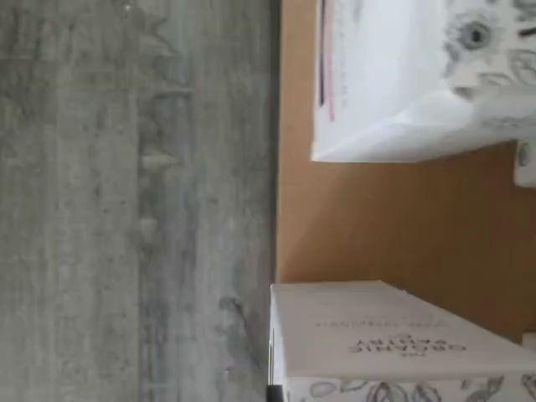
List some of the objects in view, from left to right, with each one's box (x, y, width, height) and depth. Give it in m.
brown cardboard box: [277, 0, 259, 341], 0.307 m
white printed box: [312, 0, 224, 162], 0.153 m

